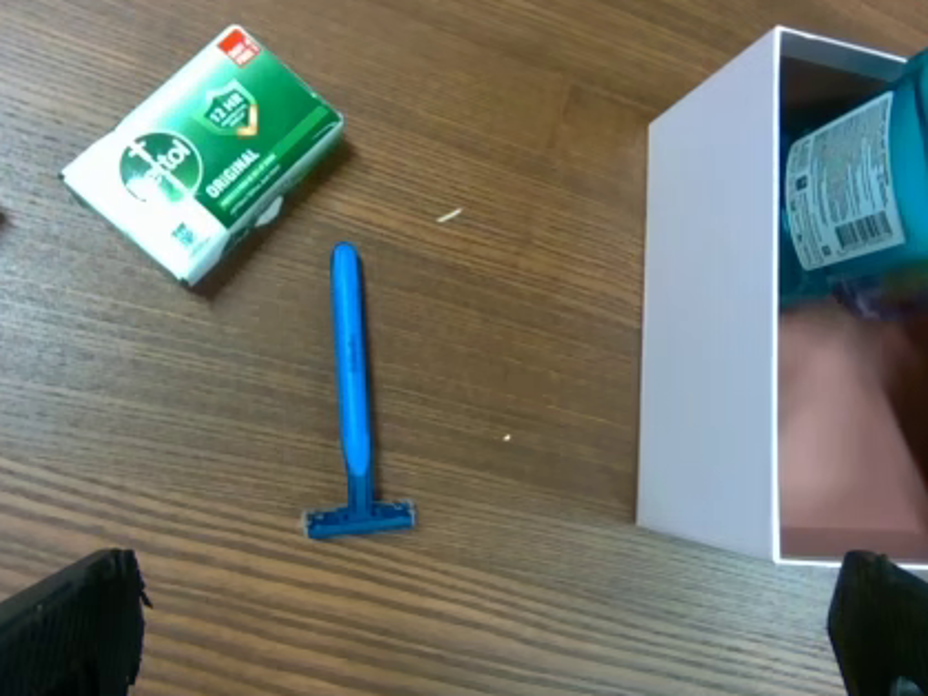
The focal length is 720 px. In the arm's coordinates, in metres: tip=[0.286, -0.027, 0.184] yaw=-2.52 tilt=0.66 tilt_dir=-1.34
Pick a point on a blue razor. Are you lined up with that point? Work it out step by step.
Blue razor: at (368, 517)
Spot straight below the gripper: (345, 489)
Error right in the picture ≈ 0.010 m
Error up in the picture ≈ -0.011 m
Picture right, in the arm's axes = (cos(yaw), sin(yaw)) = (cos(-2.52), sin(-2.52)) = (-0.813, -0.582)
Picture up, in the arm's axes = (-sin(yaw), cos(yaw)) = (0.582, -0.813)
Move = error right × picture right + error up × picture up = 0.010 × (-0.813, -0.582) + (-0.011) × (0.582, -0.813) = (-0.015, 0.003) m
New position = tip + move = (0.286, -0.027) + (-0.015, 0.003) = (0.271, -0.024) m
Distance to move = √((-0.015)² + 0.003²) = 0.015 m
Lined up (within 0.02 m)? 0.015 < 0.02, so yes
